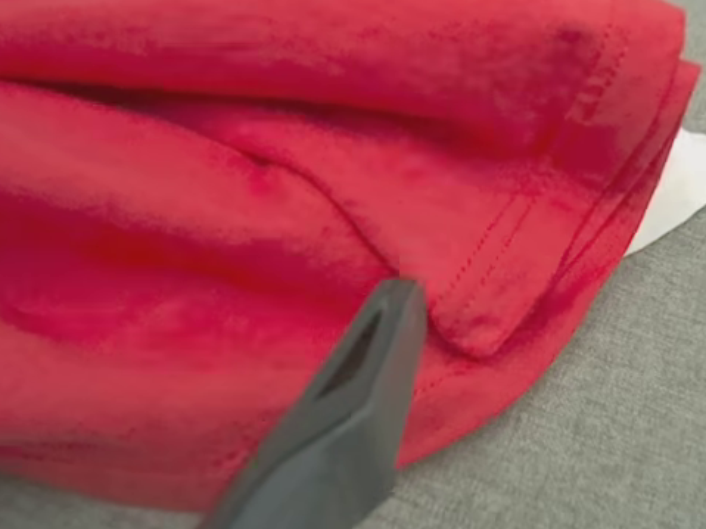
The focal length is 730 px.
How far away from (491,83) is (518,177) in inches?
0.92

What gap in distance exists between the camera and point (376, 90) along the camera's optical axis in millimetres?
153

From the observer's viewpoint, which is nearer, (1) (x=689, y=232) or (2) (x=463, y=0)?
(2) (x=463, y=0)

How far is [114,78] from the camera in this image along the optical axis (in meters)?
0.159

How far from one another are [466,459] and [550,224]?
0.054 m

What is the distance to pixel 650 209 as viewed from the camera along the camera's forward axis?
0.599 ft

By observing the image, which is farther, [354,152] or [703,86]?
[703,86]

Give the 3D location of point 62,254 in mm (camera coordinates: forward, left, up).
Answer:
(143, 49, 2)

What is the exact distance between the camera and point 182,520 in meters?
0.143

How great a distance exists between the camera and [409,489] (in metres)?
0.142

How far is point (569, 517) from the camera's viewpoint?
135 millimetres

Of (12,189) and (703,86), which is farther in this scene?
(703,86)

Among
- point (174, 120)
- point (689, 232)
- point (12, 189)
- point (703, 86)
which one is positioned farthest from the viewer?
point (703, 86)

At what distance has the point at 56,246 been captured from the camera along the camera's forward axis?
0.143 meters

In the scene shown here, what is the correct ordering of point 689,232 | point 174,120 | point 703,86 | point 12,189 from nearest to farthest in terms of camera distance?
point 12,189 → point 174,120 → point 689,232 → point 703,86

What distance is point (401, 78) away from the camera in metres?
0.150

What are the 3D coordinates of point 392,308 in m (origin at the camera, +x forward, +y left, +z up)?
(0.100, -0.006, -0.006)

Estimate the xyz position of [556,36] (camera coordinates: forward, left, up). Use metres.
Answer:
(0.142, -0.041, 0.047)

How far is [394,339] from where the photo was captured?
0.095 metres

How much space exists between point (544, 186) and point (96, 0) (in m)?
0.099

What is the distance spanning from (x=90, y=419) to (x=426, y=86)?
8.5 cm

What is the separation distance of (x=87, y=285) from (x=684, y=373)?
0.121 metres

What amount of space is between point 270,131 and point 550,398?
0.081 meters
